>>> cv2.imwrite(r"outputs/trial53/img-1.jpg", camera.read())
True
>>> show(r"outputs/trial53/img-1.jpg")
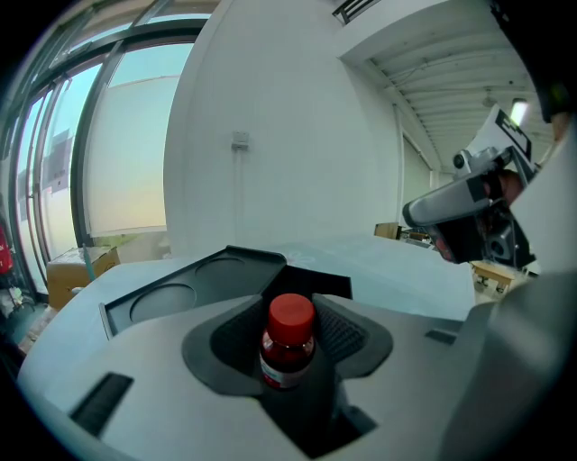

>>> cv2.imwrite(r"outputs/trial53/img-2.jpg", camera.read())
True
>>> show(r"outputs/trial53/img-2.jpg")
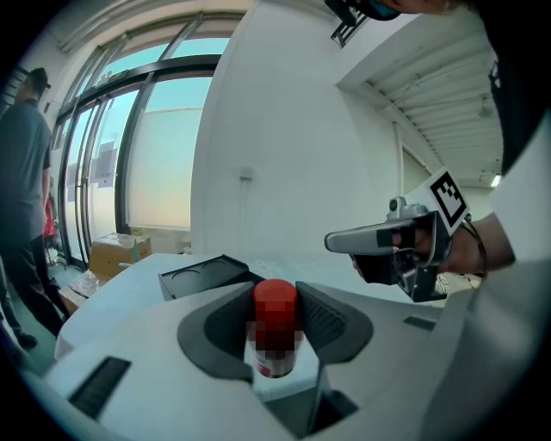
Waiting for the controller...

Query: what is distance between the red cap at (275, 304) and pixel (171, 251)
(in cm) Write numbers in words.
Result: One hundred seventy-seven centimetres
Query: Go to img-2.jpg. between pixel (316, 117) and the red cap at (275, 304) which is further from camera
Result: Pixel (316, 117)
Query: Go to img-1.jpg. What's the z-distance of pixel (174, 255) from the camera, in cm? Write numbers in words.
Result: Fifty-six centimetres
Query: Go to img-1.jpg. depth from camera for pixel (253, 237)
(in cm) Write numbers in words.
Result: Seventy-five centimetres
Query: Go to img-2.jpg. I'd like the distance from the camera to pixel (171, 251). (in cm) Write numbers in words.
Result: One hundred thirty centimetres
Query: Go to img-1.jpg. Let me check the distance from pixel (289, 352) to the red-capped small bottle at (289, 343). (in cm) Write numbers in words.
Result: One centimetre
